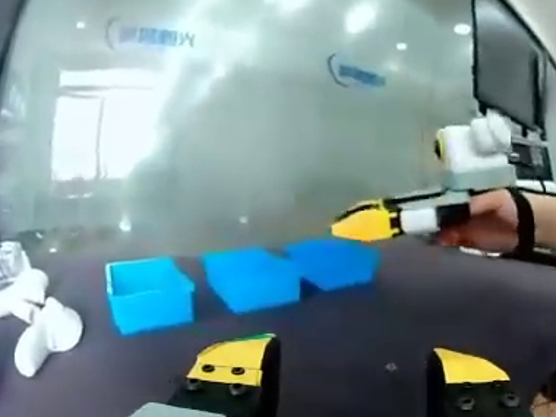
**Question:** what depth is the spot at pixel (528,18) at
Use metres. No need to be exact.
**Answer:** 1.57

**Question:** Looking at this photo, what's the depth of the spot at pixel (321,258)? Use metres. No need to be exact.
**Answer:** 0.65

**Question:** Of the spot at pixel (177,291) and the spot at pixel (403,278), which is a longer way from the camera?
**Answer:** spot at pixel (403,278)

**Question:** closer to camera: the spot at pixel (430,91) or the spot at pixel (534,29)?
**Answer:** spot at pixel (430,91)

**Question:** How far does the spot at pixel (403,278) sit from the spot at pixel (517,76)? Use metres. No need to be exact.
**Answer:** 0.84

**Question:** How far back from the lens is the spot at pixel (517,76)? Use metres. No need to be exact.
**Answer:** 0.75

